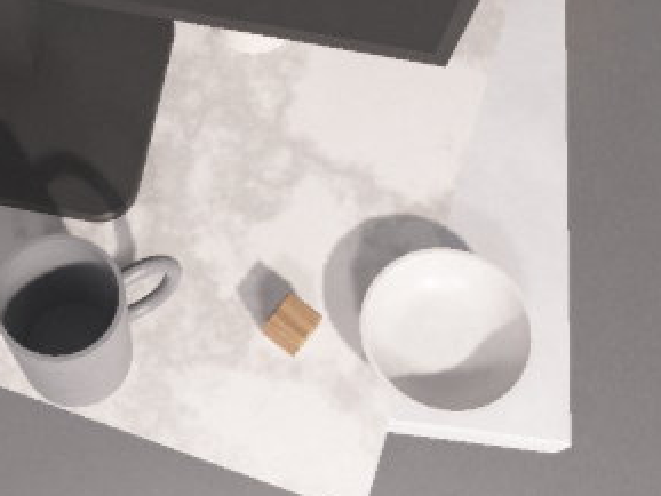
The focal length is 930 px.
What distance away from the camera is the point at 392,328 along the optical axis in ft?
1.909

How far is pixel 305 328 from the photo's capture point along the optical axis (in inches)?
21.72

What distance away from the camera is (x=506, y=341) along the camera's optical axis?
583 mm

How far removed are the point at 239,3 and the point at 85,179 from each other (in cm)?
16.2

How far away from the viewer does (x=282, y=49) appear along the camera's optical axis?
64.9 centimetres

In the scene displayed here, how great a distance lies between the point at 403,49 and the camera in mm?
514

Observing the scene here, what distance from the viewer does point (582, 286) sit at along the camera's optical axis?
57.57 inches

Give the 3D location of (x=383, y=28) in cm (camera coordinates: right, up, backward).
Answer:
(2.6, 11.3, -49.9)

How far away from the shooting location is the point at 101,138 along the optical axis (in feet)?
1.942

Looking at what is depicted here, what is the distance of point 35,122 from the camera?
1.932ft

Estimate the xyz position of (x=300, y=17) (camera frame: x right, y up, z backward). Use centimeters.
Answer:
(-1.6, 12.1, -49.7)

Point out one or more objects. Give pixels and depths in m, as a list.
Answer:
- block (291, 323): 0.551 m
- mug (72, 312): 0.552 m
- bowl (449, 332): 0.587 m
